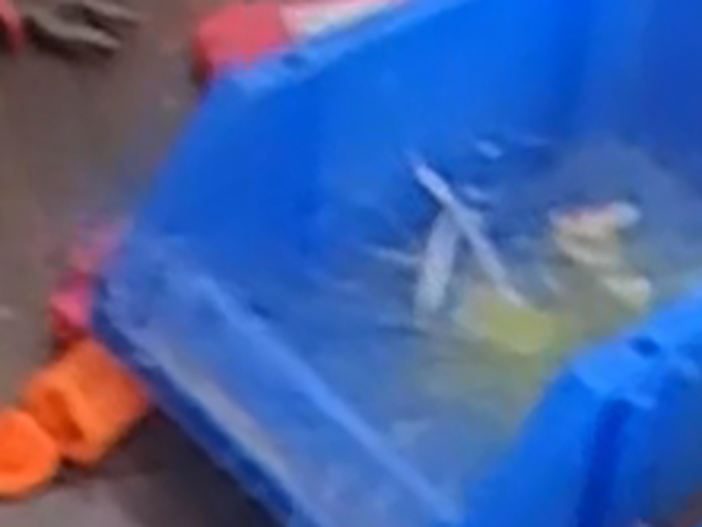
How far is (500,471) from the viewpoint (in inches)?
19.10

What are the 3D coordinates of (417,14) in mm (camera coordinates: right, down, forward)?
(16, -62, 567)

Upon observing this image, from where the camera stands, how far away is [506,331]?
0.584m

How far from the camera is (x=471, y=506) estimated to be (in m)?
0.488

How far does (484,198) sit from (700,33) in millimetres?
70

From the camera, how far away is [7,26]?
2.197ft

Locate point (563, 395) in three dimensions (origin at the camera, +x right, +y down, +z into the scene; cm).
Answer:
(4.3, 2.7, 47.8)

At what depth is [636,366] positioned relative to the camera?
0.473 m

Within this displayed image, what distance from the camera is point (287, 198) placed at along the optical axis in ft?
1.808

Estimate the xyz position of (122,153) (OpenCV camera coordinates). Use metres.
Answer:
(-0.063, -0.030, 0.627)

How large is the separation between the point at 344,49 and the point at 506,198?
8.4 centimetres

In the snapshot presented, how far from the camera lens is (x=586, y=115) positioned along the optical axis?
2.017 feet

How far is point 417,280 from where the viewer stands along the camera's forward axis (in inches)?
22.62

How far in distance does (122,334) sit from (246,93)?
65mm

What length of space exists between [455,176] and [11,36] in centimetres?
15.4

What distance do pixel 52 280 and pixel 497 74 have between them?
127 millimetres

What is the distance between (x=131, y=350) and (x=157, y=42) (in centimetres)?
16.5

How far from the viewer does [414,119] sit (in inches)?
22.64
